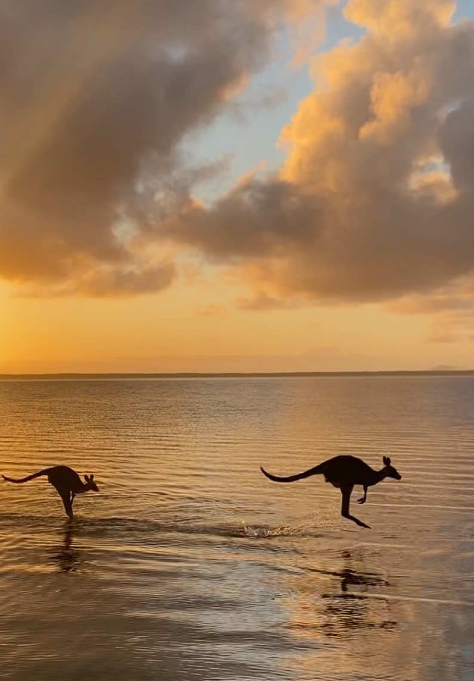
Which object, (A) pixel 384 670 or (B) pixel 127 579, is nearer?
(A) pixel 384 670

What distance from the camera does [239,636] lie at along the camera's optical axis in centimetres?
914

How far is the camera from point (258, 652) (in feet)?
28.0

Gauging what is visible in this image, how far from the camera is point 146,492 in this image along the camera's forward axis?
21463 mm

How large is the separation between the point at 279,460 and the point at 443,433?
1613cm

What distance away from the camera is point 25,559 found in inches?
523

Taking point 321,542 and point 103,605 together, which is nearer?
point 103,605

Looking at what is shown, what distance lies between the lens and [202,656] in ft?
27.5

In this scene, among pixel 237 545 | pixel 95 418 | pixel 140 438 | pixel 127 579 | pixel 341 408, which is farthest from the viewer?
pixel 341 408

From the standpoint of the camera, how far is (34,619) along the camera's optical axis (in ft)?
31.9

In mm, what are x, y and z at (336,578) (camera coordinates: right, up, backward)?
(1542, -3706, -12133)

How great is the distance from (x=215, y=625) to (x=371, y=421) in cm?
4615

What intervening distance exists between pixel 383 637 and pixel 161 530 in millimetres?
7537

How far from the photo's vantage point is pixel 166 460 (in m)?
29.6

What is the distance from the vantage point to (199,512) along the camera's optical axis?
719 inches

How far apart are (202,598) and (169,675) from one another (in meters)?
2.96

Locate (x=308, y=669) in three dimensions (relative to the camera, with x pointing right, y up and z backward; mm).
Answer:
(735, -3385, -7977)

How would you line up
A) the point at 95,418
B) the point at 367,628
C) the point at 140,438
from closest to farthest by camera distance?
the point at 367,628, the point at 140,438, the point at 95,418

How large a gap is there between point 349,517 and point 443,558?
252 centimetres

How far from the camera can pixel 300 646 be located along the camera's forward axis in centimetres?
876

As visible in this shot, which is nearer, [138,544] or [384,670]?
[384,670]

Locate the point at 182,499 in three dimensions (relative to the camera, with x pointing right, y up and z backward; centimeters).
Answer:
(-140, -413, -2012)

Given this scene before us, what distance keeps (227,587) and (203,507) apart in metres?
7.74
